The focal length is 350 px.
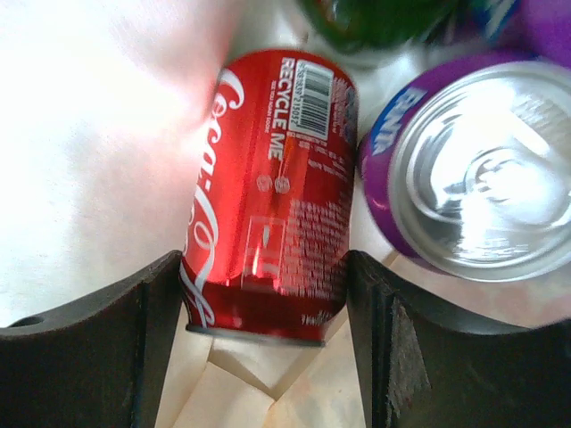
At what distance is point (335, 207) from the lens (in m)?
0.123

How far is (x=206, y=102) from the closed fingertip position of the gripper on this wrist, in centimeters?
7.2

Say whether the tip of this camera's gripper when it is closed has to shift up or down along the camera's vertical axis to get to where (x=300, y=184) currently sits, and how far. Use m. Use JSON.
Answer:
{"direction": "up", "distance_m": 0.028}

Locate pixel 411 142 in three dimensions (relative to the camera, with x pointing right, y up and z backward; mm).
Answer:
(33, 20, -93)

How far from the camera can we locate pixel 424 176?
3.72 inches

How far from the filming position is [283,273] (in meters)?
0.110

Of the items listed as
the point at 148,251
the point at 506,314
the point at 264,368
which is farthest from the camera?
the point at 264,368

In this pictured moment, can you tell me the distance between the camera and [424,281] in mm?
180

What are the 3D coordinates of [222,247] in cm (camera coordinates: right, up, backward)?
(-2.0, -1.0, -11.2)

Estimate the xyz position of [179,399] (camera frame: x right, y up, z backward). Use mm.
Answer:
(-59, -100, -192)

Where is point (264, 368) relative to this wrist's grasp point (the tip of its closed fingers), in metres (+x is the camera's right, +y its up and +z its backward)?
(-0.006, -0.084, -0.083)

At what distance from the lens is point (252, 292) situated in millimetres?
108

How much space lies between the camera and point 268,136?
0.381ft

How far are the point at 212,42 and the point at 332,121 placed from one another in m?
0.056

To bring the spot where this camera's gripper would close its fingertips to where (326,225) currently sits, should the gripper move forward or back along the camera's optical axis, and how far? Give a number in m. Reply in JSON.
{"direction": "back", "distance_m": 0.030}

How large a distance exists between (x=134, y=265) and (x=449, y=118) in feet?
0.434

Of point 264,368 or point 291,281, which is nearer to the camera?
point 291,281

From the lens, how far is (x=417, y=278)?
0.186 meters

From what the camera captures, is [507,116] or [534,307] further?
[534,307]

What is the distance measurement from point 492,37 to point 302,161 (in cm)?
7.1

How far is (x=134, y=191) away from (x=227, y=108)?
5.5 cm

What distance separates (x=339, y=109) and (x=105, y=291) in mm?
96

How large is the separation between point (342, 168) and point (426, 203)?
1.50 inches

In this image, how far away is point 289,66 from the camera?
121mm

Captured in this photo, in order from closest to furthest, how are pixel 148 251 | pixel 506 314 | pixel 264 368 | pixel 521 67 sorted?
pixel 521 67 < pixel 506 314 < pixel 148 251 < pixel 264 368

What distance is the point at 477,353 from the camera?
5.2 cm

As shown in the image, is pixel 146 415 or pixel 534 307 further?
pixel 534 307
